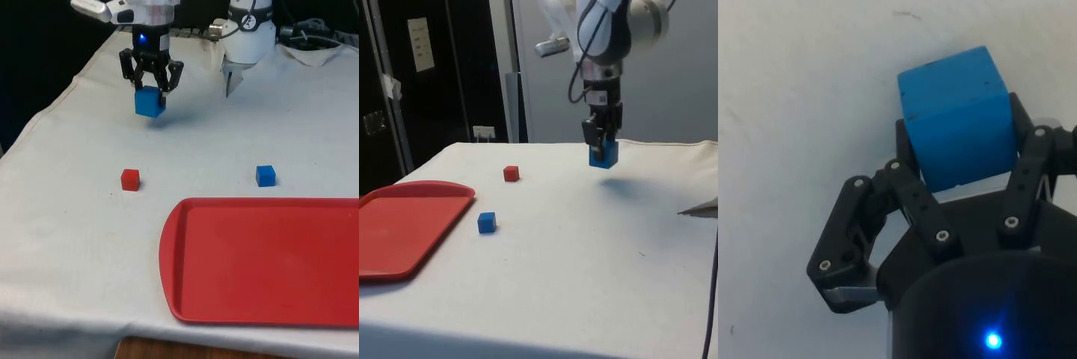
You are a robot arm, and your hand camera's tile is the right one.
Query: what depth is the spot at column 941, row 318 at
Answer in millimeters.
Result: 110mm
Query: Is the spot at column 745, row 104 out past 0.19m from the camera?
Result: yep
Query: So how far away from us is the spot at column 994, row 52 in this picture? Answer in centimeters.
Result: 28.8cm
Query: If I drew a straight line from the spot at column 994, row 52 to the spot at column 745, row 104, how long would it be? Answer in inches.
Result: 6.2in
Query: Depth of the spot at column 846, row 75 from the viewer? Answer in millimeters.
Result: 291mm
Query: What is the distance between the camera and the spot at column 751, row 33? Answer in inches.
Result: 10.8in
